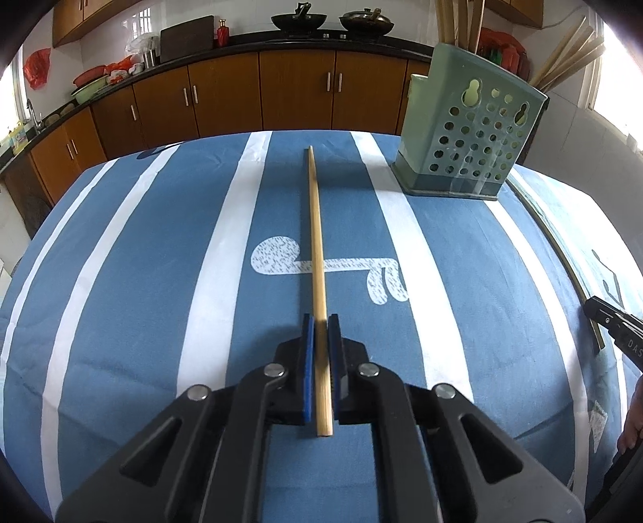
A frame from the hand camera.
1. Tell me how far into the scene pixel (x=331, y=106) sits, measured from the camera. Roughly is fine. Reply in plain English.
The z-distance from the camera to pixel (x=331, y=106) is 45 inches.
2. Quick check: how far is pixel (x=190, y=130) from pixel (x=234, y=413)? Roughly is fine. Reply in plain English.
The direct distance between pixel (x=190, y=130) and pixel (x=234, y=413) works out to 60 inches.
3. Assess if pixel (x=376, y=89) is at a larger distance from the camera than pixel (x=153, y=177). Return a boolean.
True
4. what is distance of pixel (x=373, y=360) to the camera
Roughly is fine. Reply in plain English.
From where the picture was taken, pixel (x=373, y=360) is about 5 inches away.
5. Pixel (x=373, y=360) is how far from pixel (x=376, y=89)? Roughly is fine. Reply in plain English.
The segment joining pixel (x=376, y=89) and pixel (x=373, y=360) has a length of 54 inches.
6. Find the depth of pixel (x=190, y=130). Roughly is fine. Reply in plain English.
The distance from the camera to pixel (x=190, y=130) is 45 inches.
7. distance pixel (x=498, y=394) and pixel (x=153, y=177)
Roughly is fine. Reply in plain English.
distance from pixel (x=498, y=394) to pixel (x=153, y=177) is roughly 15 inches
